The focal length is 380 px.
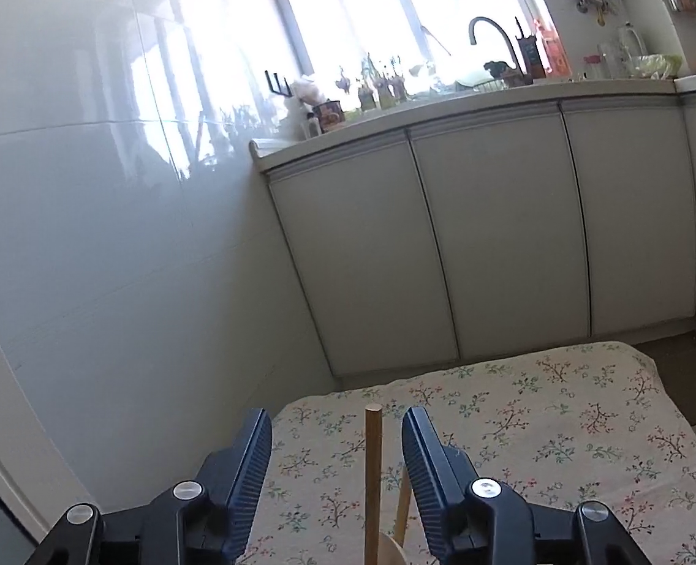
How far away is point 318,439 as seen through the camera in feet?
1.660

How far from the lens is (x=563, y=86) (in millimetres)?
724

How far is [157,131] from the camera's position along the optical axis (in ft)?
2.074

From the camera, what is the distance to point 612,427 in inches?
13.59

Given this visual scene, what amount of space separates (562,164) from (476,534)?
0.966 metres

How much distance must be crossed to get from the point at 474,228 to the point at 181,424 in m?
0.792

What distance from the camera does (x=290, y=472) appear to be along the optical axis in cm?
45.1

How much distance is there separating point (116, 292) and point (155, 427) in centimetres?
21.9

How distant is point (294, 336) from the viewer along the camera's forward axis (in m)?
0.998

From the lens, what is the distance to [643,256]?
802 mm

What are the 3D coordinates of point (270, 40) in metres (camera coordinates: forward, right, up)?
(1.244, -0.294, 0.970)

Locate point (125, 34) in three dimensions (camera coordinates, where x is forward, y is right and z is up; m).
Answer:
(0.544, -0.442, 0.525)

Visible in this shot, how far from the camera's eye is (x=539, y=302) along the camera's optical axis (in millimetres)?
925

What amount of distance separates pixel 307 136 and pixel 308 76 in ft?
1.088

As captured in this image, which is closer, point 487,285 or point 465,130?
point 465,130

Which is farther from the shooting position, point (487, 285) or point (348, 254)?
point (348, 254)

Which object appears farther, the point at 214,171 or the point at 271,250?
the point at 271,250
